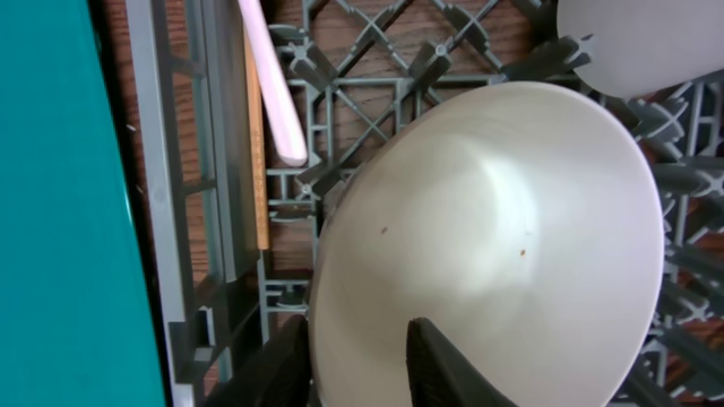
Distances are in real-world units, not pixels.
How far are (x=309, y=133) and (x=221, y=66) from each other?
0.064 metres

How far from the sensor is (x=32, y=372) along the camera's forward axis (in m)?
0.276

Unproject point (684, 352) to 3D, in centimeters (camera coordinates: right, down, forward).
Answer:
(19.6, 9.0, 21.8)

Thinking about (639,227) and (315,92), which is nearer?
(639,227)

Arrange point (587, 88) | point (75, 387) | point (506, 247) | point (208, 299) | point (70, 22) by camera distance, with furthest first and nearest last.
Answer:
point (75, 387), point (70, 22), point (587, 88), point (208, 299), point (506, 247)

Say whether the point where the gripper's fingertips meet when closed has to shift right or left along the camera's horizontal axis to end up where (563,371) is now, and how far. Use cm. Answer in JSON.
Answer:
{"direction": "right", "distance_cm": 7.2}

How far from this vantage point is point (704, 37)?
0.131 metres

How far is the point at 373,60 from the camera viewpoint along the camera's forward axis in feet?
0.727

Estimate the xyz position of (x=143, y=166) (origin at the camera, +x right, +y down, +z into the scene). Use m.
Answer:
(-0.145, -0.024, 0.245)

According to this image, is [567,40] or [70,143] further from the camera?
[70,143]

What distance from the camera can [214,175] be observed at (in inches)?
7.14

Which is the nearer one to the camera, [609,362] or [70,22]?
[609,362]

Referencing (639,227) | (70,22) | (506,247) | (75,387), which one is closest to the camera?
(639,227)

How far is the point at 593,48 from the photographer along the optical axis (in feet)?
0.538

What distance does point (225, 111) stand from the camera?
184 millimetres

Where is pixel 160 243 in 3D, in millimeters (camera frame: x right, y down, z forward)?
(-80, 17, 147)

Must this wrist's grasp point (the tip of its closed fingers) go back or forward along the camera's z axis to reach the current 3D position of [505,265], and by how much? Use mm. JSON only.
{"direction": "forward", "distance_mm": 48}

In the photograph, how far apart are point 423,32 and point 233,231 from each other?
158 mm

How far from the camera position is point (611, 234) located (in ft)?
0.415

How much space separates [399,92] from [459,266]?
0.117 meters

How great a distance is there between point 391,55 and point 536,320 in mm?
160

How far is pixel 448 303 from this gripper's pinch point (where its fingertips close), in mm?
60

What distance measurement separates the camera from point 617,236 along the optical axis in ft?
0.411

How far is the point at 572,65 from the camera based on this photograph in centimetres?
16.0

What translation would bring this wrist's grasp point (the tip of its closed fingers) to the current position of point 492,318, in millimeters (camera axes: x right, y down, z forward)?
(52, 11, 48)

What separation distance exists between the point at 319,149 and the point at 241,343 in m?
0.126

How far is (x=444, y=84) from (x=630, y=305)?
14.9 centimetres
